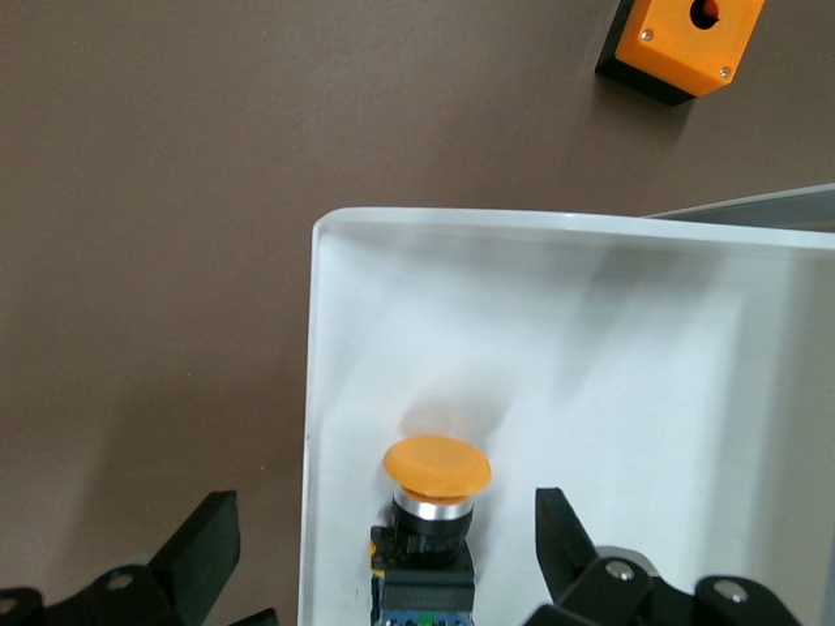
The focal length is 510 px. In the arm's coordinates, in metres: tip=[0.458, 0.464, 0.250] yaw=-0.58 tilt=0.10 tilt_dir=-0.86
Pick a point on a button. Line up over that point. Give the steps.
Button: at (436, 470)
Going straight down, the gripper lands at: (385, 474)
Error right in the picture ≈ 0.018 m
Error up in the picture ≈ 0.004 m
Picture right, in the arm's axes = (cos(yaw), sin(yaw)) = (cos(-0.58), sin(-0.58)) = (0.836, -0.548)
Picture up, in the arm's axes = (-sin(yaw), cos(yaw)) = (0.548, 0.836)
Move = error right · picture right + error up · picture up = 0.018 · (0.836, -0.548) + 0.004 · (0.548, 0.836) = (0.017, -0.007) m
Target = tip + move = (0.458, 0.464) + (0.017, -0.007) = (0.475, 0.457) m
Length of the move = √(0.017² + (-0.007)²) = 0.018 m
Lined up already (within 0.02 m)? 0.018 < 0.02, so yes
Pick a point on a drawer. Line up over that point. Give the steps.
Drawer: at (612, 327)
Going straight down, the gripper lands at: (385, 474)
Error right in the picture ≈ 0.093 m
Error up in the picture ≈ 0.048 m
Picture right, in the arm's axes = (cos(yaw), sin(yaw)) = (cos(-0.58), sin(-0.58)) = (0.836, -0.548)
Picture up, in the arm's axes = (-sin(yaw), cos(yaw)) = (0.548, 0.836)
Move = error right · picture right + error up · picture up = 0.093 · (0.836, -0.548) + 0.048 · (0.548, 0.836) = (0.104, -0.011) m
Target = tip + move = (0.458, 0.464) + (0.104, -0.011) = (0.562, 0.453) m
Length of the move = √(0.104² + (-0.011)²) = 0.105 m
Lined up already (within 0.02 m)? 0.105 ≥ 0.02, so no
